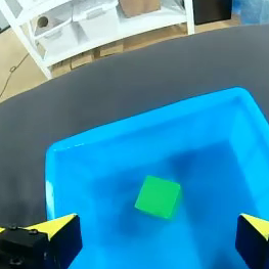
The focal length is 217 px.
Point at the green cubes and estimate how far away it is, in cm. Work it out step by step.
Location: (158, 196)
Endpoints: (153, 215), (165, 179)
Size in pixels = √((165 - 153)² + (215 - 179)²) = 38 px
Physical size ≈ 3.0 cm
Distance = focal length × physical size / size in pixels = 217 × 3.0 / 38 = 17.1 cm
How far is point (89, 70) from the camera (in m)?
0.303
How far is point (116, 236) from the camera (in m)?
0.185
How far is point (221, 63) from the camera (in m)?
0.272
